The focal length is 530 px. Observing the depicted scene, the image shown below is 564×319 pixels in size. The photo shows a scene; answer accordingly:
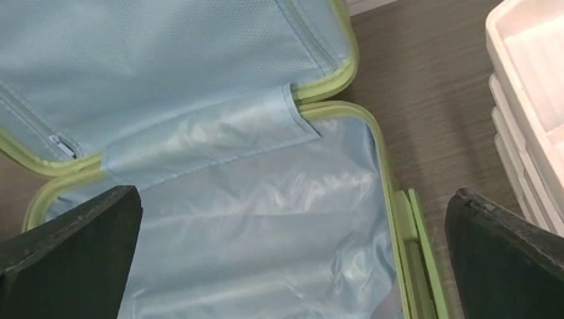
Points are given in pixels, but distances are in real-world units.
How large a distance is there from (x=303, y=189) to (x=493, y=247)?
0.507 m

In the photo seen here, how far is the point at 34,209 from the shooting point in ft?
2.047

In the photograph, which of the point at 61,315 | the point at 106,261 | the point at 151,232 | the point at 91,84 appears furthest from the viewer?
the point at 151,232

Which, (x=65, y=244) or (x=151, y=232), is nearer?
(x=65, y=244)

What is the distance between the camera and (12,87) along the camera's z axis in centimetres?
57.2

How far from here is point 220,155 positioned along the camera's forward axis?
57.9 centimetres

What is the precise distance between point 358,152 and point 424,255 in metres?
0.151

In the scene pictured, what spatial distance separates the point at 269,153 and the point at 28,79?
26.5cm

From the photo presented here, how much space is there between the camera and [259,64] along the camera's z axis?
20.78 inches

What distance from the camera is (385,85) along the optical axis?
0.647 metres

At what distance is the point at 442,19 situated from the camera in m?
0.652

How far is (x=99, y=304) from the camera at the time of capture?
124 millimetres

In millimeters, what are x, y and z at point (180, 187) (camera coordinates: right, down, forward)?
(-121, 32, 643)

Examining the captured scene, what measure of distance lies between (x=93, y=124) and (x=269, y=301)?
0.913ft

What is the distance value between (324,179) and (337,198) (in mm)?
26

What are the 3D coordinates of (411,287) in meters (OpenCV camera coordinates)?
(0.104, 0.103, 0.428)

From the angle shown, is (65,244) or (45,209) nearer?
(65,244)

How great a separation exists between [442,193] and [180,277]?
1.047ft

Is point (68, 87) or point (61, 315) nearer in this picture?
point (61, 315)

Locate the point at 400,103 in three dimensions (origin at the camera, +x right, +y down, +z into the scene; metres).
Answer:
(0.142, -0.067, 0.631)

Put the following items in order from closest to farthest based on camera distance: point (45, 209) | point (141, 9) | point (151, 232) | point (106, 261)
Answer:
point (106, 261) → point (141, 9) → point (45, 209) → point (151, 232)

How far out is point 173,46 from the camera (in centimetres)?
51.3

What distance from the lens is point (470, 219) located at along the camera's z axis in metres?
0.128
